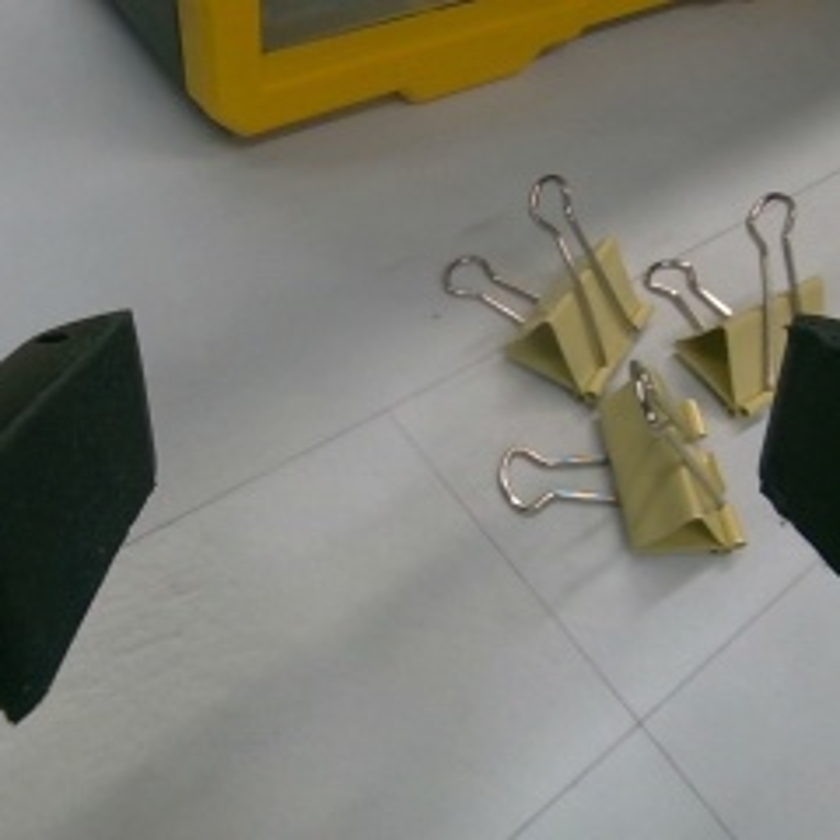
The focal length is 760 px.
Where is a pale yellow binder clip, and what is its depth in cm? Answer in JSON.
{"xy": [582, 323], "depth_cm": 20.0}
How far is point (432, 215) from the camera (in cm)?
23.5
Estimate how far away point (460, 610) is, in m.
0.167
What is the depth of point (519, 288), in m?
0.223
